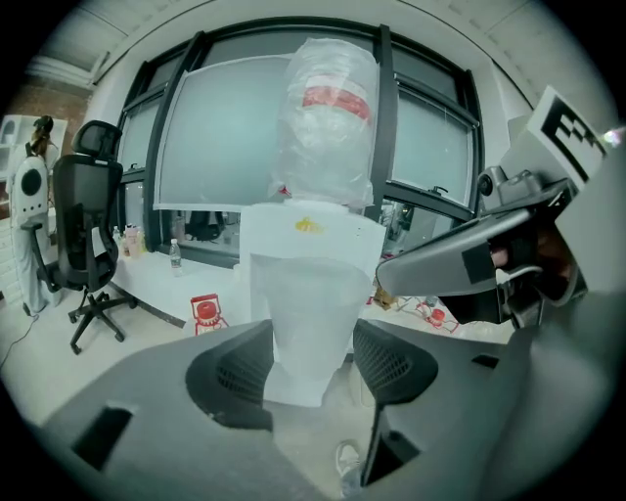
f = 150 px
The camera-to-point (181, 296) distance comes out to 0.595 m.
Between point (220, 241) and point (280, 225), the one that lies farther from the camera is point (220, 241).
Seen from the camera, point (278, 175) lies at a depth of 0.339 m.
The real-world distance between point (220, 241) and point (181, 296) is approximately 0.538 m.
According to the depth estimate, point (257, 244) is 0.292 m from the camera.
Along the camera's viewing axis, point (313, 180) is 0.310 m out.
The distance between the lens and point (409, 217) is 1.043 m.
